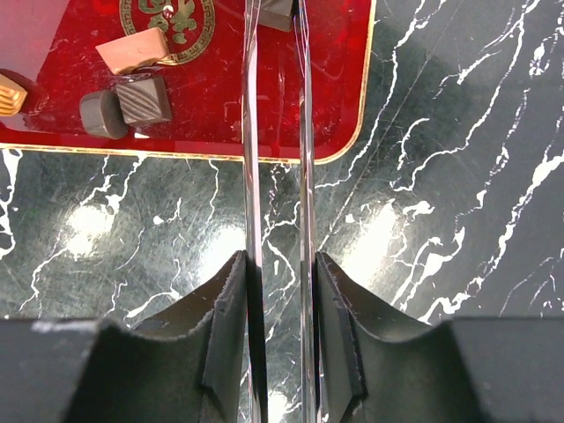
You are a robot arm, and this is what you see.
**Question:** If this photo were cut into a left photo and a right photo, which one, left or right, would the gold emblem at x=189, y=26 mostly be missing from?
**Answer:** right

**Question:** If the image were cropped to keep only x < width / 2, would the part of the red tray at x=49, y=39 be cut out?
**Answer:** no

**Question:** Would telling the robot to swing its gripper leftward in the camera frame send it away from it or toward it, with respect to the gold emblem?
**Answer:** toward it

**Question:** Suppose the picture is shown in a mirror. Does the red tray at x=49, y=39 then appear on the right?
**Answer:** yes

